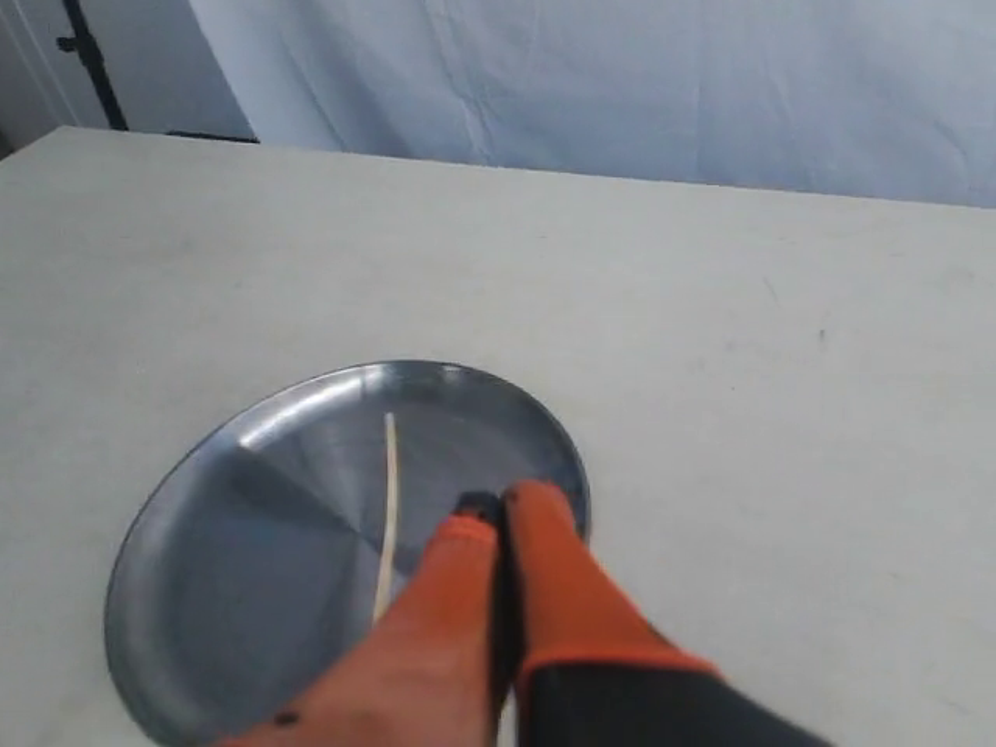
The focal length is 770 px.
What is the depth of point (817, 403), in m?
0.46
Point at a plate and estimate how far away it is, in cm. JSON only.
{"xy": [243, 579], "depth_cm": 40.8}
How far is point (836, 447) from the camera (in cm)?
43.1
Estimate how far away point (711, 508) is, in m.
0.41
